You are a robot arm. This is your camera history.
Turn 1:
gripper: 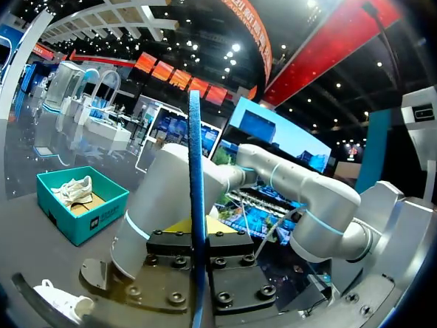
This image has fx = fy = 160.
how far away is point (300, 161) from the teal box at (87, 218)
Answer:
About 2.57 metres.
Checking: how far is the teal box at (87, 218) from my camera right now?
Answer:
About 0.36 metres.
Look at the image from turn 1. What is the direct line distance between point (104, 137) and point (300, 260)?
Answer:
About 6.20 metres.
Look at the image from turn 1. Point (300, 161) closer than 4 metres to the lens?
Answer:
Yes.
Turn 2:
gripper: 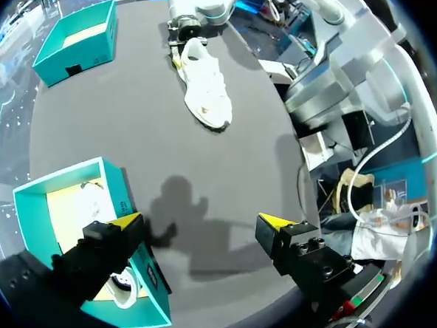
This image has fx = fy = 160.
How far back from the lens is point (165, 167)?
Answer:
About 0.38 metres.
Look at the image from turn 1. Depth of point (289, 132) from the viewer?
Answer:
About 2.21 metres.
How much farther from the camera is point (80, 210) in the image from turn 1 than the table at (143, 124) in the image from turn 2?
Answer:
0.09 metres.
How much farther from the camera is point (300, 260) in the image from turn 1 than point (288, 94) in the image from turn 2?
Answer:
1.49 metres.
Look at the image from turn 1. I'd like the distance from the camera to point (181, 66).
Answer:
About 5.92 metres.
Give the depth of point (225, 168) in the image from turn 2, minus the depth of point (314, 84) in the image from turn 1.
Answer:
-3.81 metres.
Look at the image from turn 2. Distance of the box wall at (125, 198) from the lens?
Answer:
About 0.30 metres.
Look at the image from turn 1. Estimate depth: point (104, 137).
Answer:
About 4.01 metres.
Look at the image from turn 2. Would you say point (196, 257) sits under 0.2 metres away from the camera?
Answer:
No.
